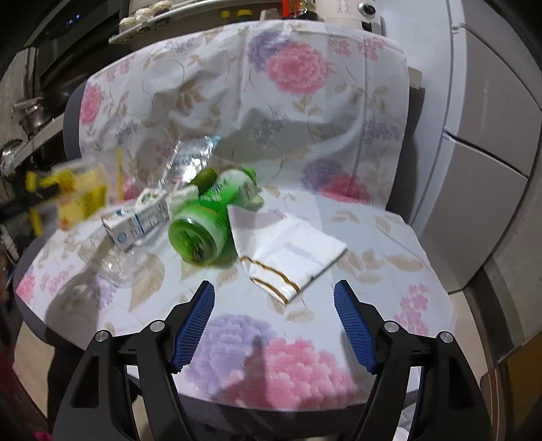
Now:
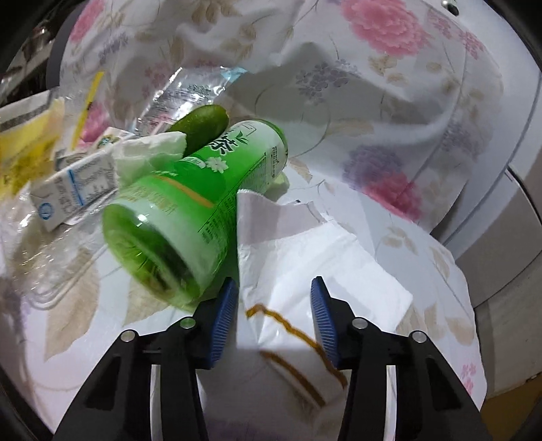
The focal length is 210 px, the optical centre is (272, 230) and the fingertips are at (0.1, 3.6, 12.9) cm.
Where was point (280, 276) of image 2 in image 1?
[259, 247]
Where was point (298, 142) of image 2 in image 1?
[266, 173]
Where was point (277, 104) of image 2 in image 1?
[246, 152]
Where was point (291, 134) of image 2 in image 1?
[260, 170]
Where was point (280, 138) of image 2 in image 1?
[248, 176]
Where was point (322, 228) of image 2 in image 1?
[283, 221]
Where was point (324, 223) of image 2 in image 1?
[285, 218]
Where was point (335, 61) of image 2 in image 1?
[271, 115]
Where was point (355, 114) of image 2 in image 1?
[295, 144]
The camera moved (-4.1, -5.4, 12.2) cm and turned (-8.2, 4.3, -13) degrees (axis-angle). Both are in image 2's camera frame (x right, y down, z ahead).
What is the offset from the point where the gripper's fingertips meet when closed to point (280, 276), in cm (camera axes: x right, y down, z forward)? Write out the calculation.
Same point in image 1: (259, 247)
Lens distortion: small
Without the rotation = (259, 247) rotated by (8.2, -4.3, 13) degrees = (243, 212)
Parallax in y = 212 - 276 = -64 px
Pixels from centre = 212 - 230 = -18 px
Depth = (focal length * move down - pixels from centre * move ahead) / parallax = (210 * (-5.4) - (-18) * 12.2) / (-64) = (-1134 - (-219.6)) / (-64) = -914.4 / (-64) = 14.3 cm
Right of the camera = (x - centre x) * depth / focal length = (280 - 272) * 14.3 / 210 = 0.5 cm
Down from the camera = (y - centre y) * depth / focal length = (276 - 230) * 14.3 / 210 = 3.1 cm
Offset = (right, down, depth) - fingertips = (0.5, 3.1, 14.3) - (0.1, 3.6, 12.9) = (0.4, -0.5, 1.4) cm
Is that point where the fingertips would close? maybe
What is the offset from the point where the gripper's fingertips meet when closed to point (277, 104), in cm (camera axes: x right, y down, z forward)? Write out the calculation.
Same point in image 1: (246, 152)
Lens distortion: too large to triangulate
Estimated depth ≈ 21.2 cm
Right of the camera ≈ 0.5 cm
Down from the camera ≈ -14.6 cm
Offset = (right, down, depth) - fingertips = (0.5, -14.6, 21.2) - (0.1, 3.6, 12.9) = (0.4, -18.2, 8.3) cm
Is that point where the fingertips would close? no
